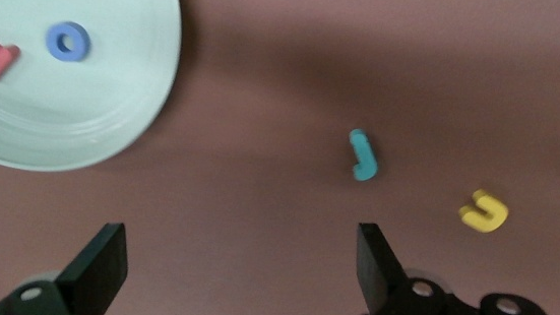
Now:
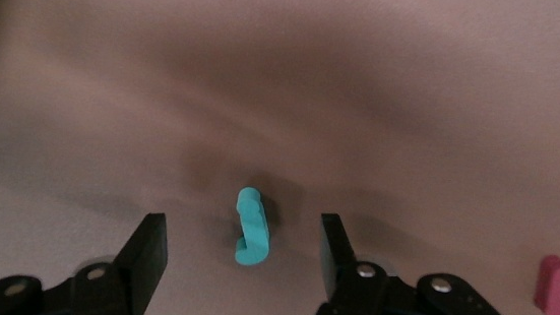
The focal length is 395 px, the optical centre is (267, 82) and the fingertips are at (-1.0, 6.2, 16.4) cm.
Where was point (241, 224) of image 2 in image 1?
[354, 153]
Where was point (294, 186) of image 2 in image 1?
[387, 127]
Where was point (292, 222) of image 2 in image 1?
[391, 150]
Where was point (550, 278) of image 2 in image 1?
out of view
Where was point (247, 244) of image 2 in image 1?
[361, 166]
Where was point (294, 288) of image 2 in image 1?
[400, 195]
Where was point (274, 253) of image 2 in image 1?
[381, 170]
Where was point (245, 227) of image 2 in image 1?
[357, 154]
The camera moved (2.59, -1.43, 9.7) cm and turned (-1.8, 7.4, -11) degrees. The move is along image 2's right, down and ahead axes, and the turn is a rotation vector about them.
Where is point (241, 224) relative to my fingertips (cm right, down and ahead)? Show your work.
Match in image 1: (354, 153)
Lens distortion: small
Without the rotation = (354, 153) rotated by (1.8, -7.4, 11) degrees = (288, 149)
Parallax in y = 149 - 224 = -75 px
Pixels from centre = 149 - 82 = 67 px
Depth = (focal length * move down - pixels from centre * move ahead) / parallax = (395 * (-1.43) - 67 * 9.7) / (-75) = (-564.85 - 649.9) / (-75) = -1214.75 / (-75) = 16.2 cm
Right of the camera = (x - centre x) * depth / focal length = (241 - 267) * 16.2 / 395 = -1.1 cm
Down from the camera = (y - centre y) * depth / focal length = (224 - 82) * 16.2 / 395 = 5.8 cm
Offset = (right, down, depth) - fingertips = (-1.1, 5.8, 16.2) - (-1.0, 6.2, 16.4) = (-0.1, -0.4, -0.2) cm
Between the fingers? yes
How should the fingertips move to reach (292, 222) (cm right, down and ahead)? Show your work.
Match in image 1: (391, 150)
Lens distortion: small
Without the rotation = (391, 150) rotated by (1.8, -7.4, 11) degrees = (323, 152)
Parallax in y = 152 - 222 = -70 px
Pixels from centre = 152 - 82 = 70 px
Depth = (focal length * move down - pixels from centre * move ahead) / parallax = (395 * (-1.43) - 70 * 9.7) / (-70) = (-564.85 - 679) / (-70) = -1243.85 / (-70) = 17.8 cm
Right of the camera = (x - centre x) * depth / focal length = (292 - 267) * 17.8 / 395 = 1.1 cm
Down from the camera = (y - centre y) * depth / focal length = (222 - 82) * 17.8 / 395 = 6.3 cm
Offset = (right, down, depth) - fingertips = (1.1, 6.3, 17.8) - (-1.0, 6.2, 16.4) = (2.1, 0.1, 1.4) cm
Between the fingers? maybe
